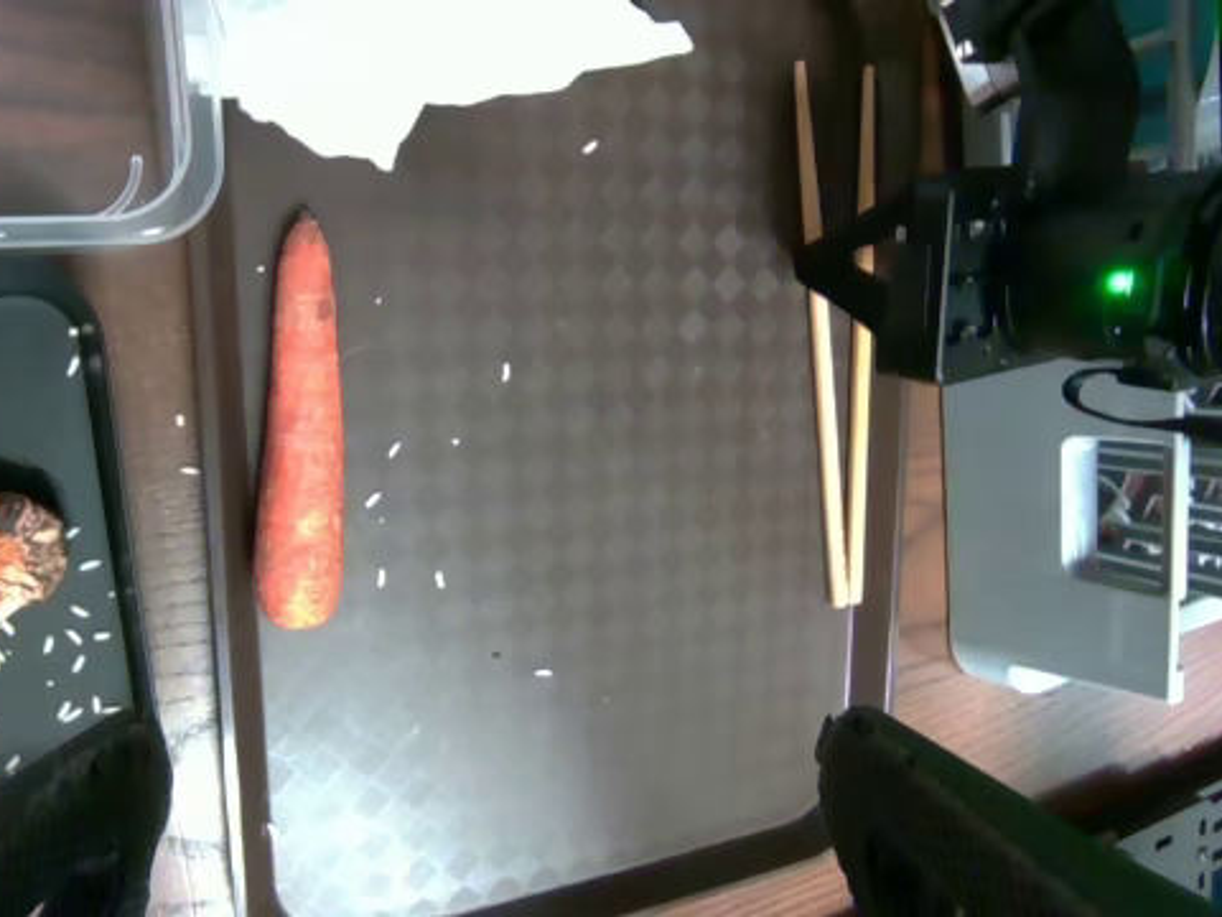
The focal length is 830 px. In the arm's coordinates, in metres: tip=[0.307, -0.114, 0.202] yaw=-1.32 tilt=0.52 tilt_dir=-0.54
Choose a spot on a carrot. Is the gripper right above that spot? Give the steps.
Carrot: pixel (296, 538)
Going straight down, the gripper lands at: (280, 509)
Offset right in the image ≈ 0.005 m
Offset up in the image ≈ -0.009 m
Image right, in the arm's axes = (cos(yaw), sin(yaw)) = (cos(-1.32), sin(-1.32)) = (0.248, -0.969)
Image up, in the arm's axes = (-sin(yaw), cos(yaw)) = (0.969, 0.248)
Move = offset right × image right + offset up × image up = 0.005 × (0.248, -0.969) + (-0.009) × (0.969, 0.248) = (-0.007, -0.007) m
New position = tip + move = (0.307, -0.114) + (-0.007, -0.007) = (0.300, -0.121) m
Length of the move = √((-0.007)² + (-0.007)²) = 0.010 m
Lined up (within 0.02 m)? 0.010 < 0.02, so yes
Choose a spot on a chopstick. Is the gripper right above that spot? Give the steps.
Chopstick: pixel (823, 360)
Going straight down, the gripper lands at: (280, 509)
Offset right in the image ≈ 0.240 m
Offset up in the image ≈ 0.053 m
Image right, in the arm's axes = (cos(yaw), sin(yaw)) = (cos(-1.32), sin(-1.32)) = (0.248, -0.969)
Image up, in the arm's axes = (-sin(yaw), cos(yaw)) = (0.969, 0.248)
Move = offset right × image right + offset up × image up = 0.240 × (0.248, -0.969) + 0.053 × (0.969, 0.248) = (0.111, -0.219) m
New position = tip + move = (0.307, -0.114) + (0.111, -0.219) = (0.418, -0.333) m
Length of the move = √(0.111² + (-0.219)²) = 0.246 m
Lined up (within 0.02 m)? 0.246 ≥ 0.02, so no
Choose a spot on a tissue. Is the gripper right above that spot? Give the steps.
Tissue: pixel (334, 67)
Going straight down, the gripper lands at: (280, 509)
Offset right in the image ≈ 0.017 m
Offset up in the image ≈ 0.139 m
Image right, in the arm's axes = (cos(yaw), sin(yaw)) = (cos(-1.32), sin(-1.32)) = (0.248, -0.969)
Image up, in the arm's axes = (-sin(yaw), cos(yaw)) = (0.969, 0.248)
Move = offset right × image right + offset up × image up = 0.017 × (0.248, -0.969) + 0.139 × (0.969, 0.248) = (0.139, 0.018) m
New position = tip + move = (0.307, -0.114) + (0.139, 0.018) = (0.446, -0.096) m
Length of the move = √(0.139² + 0.018²) = 0.140 m
Lined up (within 0.02 m)? 0.140 ≥ 0.02, so no
